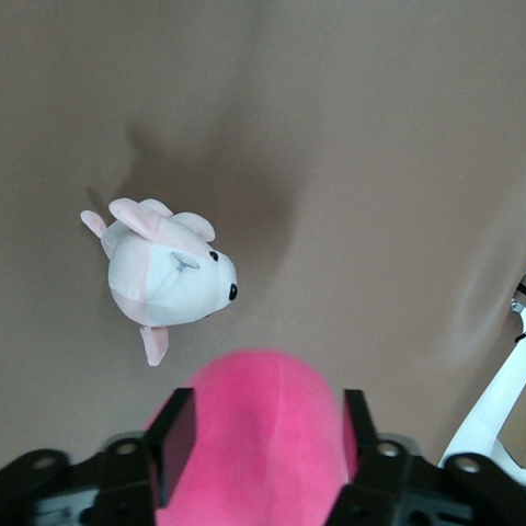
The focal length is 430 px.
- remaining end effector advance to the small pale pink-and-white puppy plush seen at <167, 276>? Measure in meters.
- 0.184 meters
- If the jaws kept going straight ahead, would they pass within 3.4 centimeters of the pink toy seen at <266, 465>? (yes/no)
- yes
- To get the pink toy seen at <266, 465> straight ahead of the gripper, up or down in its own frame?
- down
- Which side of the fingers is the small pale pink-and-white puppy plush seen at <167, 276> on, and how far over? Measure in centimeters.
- left by 9.4 centimeters
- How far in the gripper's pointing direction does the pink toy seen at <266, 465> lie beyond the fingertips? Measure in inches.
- 0.4 inches
